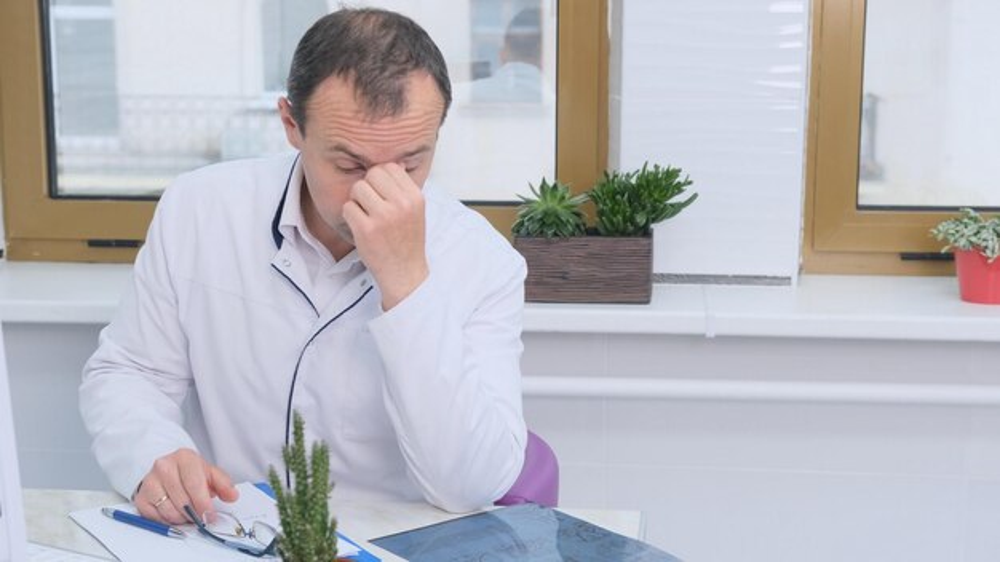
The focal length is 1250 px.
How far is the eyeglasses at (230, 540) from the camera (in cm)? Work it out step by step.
Edge pixels: (184, 511), (277, 538)
Real size across the view ≈ 10.3 cm
Size in the image = √((277 − 184)² + (538 − 511)²) = 97 px
Depth = focal length × real size / size in the image = 1250 × 10.3 / 97 = 132.7 cm
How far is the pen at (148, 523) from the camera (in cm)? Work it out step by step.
Edge pixels: (101, 509), (185, 536)
Real size across the view ≈ 9.7 cm
Size in the image = √((185 − 101)² + (536 − 509)²) = 88 px
Depth = focal length × real size / size in the image = 1250 × 9.7 / 88 = 137.8 cm
